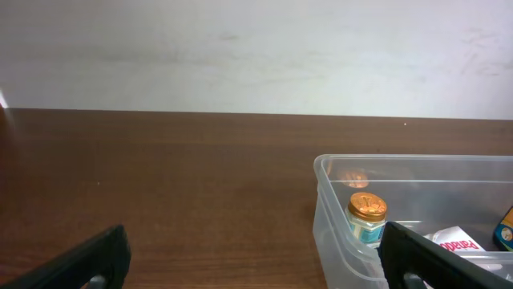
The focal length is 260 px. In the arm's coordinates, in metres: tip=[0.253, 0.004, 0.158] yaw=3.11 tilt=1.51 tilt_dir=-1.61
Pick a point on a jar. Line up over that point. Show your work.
Jar: at (365, 209)
Spot straight below the gripper: below the picture
Gap right in the picture ≈ 0.116 m
Gap up in the picture ≈ 0.133 m
Picture right, in the arm's axes = (cos(yaw), sin(yaw)) = (cos(3.11), sin(3.11)) = (-1.000, 0.032)
Picture up, in the arm's axes = (-sin(yaw), cos(yaw)) = (-0.032, -1.000)
Move = gap right · picture right + gap up · picture up = 0.116 · (-1.000, 0.032) + 0.133 · (-0.032, -1.000) = (-0.120, -0.129) m
Target = tip + move = (0.253, 0.004) + (-0.120, -0.129) = (0.133, -0.125) m
Distance to move = √((-0.120)² + (-0.129)²) = 0.176 m
Lined up to begin with (within 0.02 m)? 0.176 ≥ 0.02, so no
